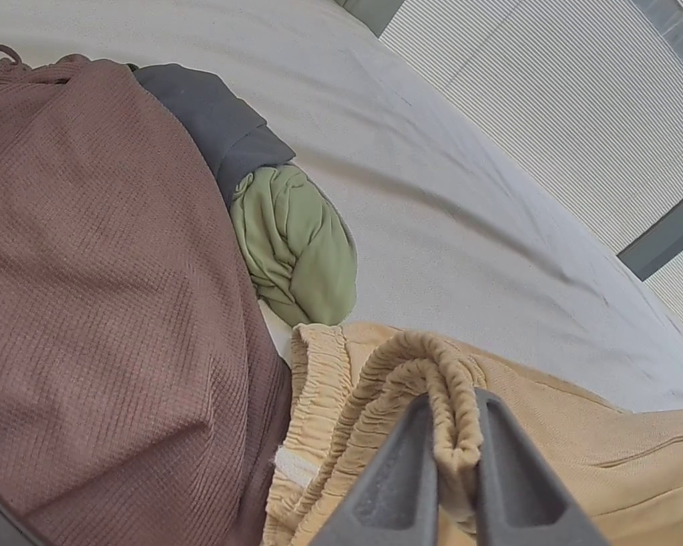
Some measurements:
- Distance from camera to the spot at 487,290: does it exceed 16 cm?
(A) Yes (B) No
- A
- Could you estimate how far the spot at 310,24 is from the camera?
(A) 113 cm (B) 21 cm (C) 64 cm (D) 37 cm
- C
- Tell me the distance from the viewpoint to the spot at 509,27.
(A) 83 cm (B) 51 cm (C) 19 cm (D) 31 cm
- A
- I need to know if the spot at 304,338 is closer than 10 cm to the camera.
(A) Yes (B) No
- B
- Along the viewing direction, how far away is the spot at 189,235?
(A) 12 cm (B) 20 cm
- B
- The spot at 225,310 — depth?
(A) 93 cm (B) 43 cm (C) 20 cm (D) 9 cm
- C
